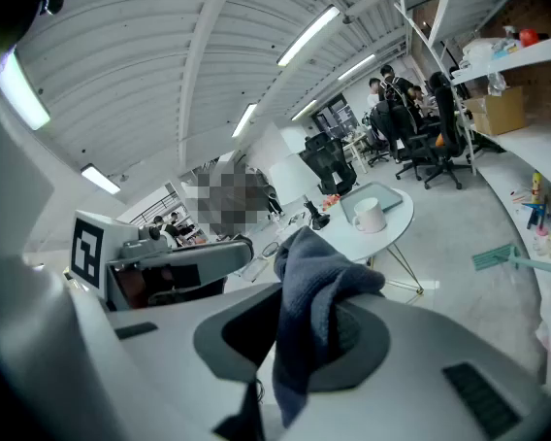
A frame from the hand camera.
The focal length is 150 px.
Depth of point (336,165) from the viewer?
The depth is 5.4 ft.

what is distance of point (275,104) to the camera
About 11.3 ft.

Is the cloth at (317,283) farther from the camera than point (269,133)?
nope

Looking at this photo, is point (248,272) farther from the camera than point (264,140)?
nope

